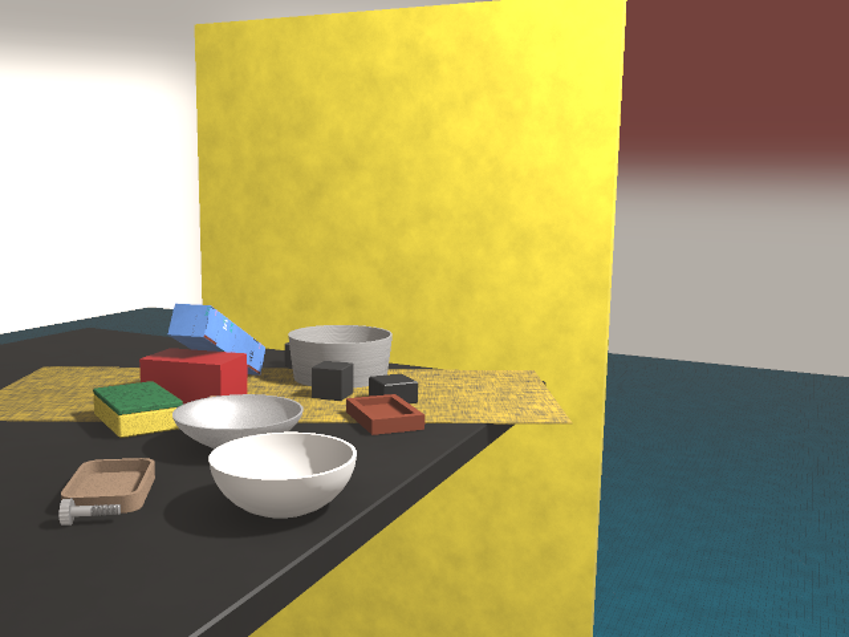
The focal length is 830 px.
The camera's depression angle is 9 deg.
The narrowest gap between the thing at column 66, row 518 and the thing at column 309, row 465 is 0.071 metres.
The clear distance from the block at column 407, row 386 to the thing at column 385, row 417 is 0.007 metres.
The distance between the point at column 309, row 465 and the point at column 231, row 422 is 0.175 metres.
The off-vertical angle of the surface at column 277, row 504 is 34 deg.
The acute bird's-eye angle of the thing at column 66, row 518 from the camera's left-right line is 9 deg.
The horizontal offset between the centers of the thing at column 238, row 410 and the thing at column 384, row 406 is 0.163 metres.
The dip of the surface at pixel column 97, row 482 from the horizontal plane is 0 deg.
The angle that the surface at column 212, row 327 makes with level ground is 89 deg.
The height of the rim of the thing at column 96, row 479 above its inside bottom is 0.011 metres.
